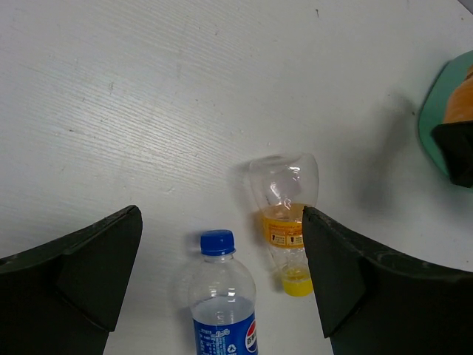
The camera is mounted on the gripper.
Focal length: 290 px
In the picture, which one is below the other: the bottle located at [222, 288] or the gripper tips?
the bottle located at [222, 288]

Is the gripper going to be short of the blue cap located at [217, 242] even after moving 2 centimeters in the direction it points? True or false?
true

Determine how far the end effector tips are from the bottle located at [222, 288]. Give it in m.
0.125 meters

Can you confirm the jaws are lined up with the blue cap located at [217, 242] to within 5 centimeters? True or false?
false

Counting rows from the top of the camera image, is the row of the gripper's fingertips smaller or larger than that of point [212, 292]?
smaller

